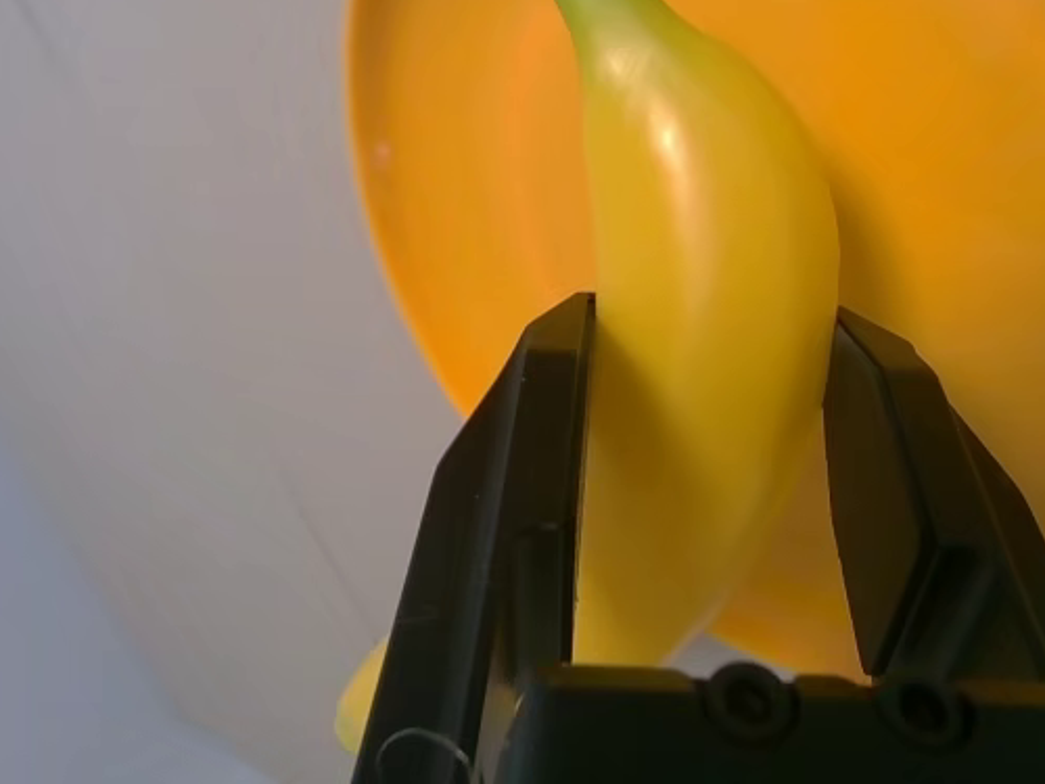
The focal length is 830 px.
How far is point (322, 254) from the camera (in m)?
0.272
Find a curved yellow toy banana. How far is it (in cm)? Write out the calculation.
Position in the image: (713, 224)
Edges: (596, 289), (836, 275)
Size in the image = sqrt((836 - 596)**2 + (289 - 275)**2) = 240 px
True size ~ 3.2 cm
Distance = focal length * true size / size in the image = 830 * 3.2 / 240 = 11.1 cm
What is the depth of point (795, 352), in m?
0.107
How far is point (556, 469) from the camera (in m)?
0.082
